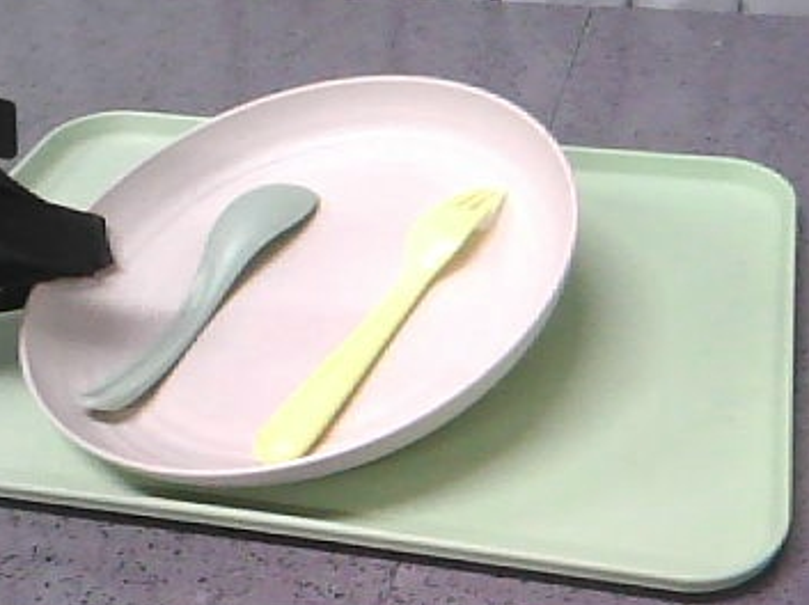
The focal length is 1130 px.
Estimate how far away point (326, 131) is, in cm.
53.6
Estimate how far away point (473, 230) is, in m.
0.51
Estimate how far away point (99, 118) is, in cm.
59.8
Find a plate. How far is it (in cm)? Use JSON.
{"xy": [381, 147], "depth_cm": 53.4}
